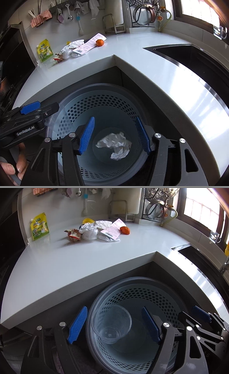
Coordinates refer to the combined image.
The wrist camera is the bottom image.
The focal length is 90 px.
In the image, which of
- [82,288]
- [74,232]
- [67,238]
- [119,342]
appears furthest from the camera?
[119,342]

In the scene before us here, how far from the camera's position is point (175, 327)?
0.656ft

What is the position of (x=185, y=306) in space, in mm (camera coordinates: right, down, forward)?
(204, 65, 184)

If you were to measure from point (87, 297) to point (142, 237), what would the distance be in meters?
0.286

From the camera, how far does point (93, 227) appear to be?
8.66 inches

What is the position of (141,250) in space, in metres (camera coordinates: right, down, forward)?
(0.072, -0.091, 0.216)

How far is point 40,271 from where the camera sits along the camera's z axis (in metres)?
0.150

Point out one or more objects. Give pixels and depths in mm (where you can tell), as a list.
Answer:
- grey perforated trash bin (160, 297): 255 mm
- snack wrapper (74, 235): 220 mm
- clear plastic cup (111, 325)
- white counter (60, 262): 170 mm
- yellow-green pouch (39, 226)
- orange peel (125, 230): 285 mm

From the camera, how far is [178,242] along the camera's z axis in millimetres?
348

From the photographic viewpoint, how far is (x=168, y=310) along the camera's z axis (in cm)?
24.5

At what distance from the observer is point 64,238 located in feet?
0.905

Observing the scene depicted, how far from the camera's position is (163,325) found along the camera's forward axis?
0.209ft

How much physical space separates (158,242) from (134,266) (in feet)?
0.575

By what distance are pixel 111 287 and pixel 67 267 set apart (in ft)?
0.365

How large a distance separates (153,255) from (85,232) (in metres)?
0.213

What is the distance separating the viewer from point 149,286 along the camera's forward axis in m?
0.250

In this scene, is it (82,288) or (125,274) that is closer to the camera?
(82,288)

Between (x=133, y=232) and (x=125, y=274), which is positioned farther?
(x=133, y=232)
